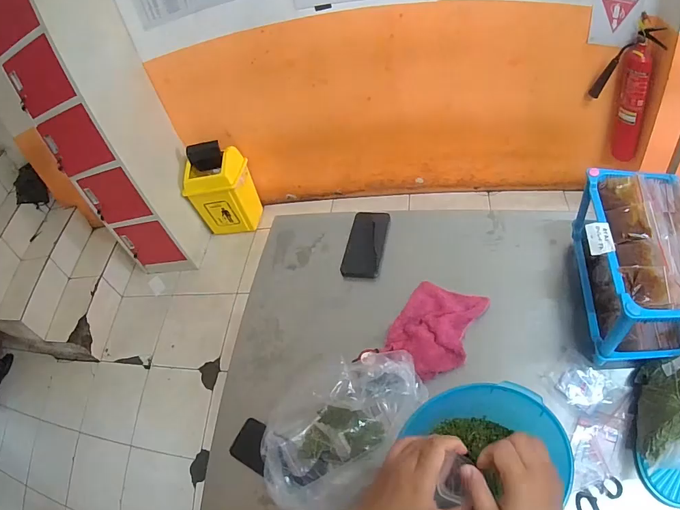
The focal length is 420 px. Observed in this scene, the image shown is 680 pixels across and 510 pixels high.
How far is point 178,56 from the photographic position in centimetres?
160.3

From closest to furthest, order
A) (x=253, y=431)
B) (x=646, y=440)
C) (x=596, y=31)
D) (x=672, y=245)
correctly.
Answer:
(x=646, y=440) → (x=672, y=245) → (x=253, y=431) → (x=596, y=31)

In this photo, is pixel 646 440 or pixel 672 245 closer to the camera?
pixel 646 440

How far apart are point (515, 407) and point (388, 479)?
188 millimetres

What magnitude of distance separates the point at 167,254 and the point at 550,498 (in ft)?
6.685

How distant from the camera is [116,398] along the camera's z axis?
5.736 feet

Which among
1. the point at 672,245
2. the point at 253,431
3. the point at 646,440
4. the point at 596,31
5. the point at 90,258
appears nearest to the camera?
the point at 646,440

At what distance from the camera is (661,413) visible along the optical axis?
17.58 inches

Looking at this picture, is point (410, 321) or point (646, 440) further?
point (410, 321)

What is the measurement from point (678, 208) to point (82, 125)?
1.811 meters

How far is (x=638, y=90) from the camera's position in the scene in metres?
1.258

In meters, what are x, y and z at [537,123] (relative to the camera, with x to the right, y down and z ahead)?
(0.860, -0.607, 1.659)

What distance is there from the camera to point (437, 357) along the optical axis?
0.661m

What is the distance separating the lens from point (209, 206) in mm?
2015

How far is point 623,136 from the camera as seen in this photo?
1457 mm

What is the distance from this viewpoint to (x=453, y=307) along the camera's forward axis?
2.362ft

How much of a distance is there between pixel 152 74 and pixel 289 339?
1546 millimetres

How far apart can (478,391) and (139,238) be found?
192.0cm

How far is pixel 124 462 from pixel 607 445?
6.095ft

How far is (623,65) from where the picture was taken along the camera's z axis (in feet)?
4.058

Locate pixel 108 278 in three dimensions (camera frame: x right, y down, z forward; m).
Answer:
(-1.267, 0.105, 2.020)

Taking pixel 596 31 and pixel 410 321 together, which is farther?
pixel 596 31

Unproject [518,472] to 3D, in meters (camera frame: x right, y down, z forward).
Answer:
(0.146, 0.184, 0.294)
